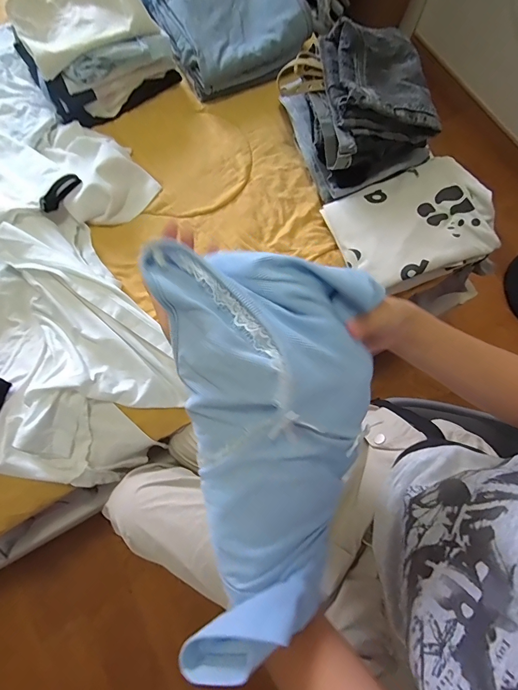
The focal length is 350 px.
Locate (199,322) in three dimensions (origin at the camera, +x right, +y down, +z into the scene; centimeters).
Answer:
(-4.4, -1.7, 25.8)

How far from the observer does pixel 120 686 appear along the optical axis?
35.17 inches

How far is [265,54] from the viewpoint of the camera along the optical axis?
2.431 ft

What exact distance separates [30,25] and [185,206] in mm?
422

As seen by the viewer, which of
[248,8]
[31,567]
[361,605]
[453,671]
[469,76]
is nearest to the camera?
[453,671]

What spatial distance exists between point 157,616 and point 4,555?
48.0 centimetres

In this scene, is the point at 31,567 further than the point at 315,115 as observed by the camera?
Yes

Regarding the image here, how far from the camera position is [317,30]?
1.144 metres

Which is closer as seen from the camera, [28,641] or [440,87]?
[28,641]

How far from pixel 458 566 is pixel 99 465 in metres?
0.549

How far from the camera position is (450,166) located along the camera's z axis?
0.632m

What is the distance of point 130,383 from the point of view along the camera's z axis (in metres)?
0.604

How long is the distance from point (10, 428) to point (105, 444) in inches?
5.69

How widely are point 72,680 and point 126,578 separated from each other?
0.856 feet

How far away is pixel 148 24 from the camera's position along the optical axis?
68.9cm

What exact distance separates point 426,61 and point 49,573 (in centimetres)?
210.3

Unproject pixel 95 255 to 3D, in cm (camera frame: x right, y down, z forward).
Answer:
(-31.0, -17.0, 66.6)

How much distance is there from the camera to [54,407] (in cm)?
56.7

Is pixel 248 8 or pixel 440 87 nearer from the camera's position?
pixel 248 8

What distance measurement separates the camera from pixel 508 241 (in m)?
1.293

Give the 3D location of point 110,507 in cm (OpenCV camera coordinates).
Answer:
(-23.7, 26.1, 56.2)

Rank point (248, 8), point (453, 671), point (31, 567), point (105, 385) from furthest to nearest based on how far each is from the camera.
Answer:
1. point (31, 567)
2. point (248, 8)
3. point (105, 385)
4. point (453, 671)

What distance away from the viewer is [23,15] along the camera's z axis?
64.6cm
